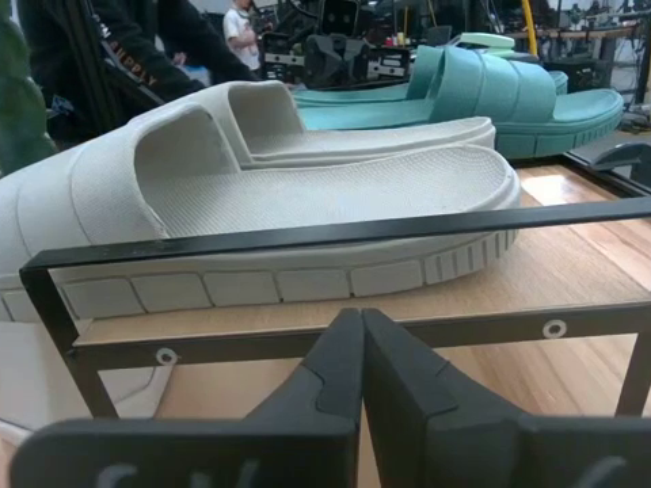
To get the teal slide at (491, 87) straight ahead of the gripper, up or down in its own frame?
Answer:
up
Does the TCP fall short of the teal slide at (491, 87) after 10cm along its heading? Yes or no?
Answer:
yes
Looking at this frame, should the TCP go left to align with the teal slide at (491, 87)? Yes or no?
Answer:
no
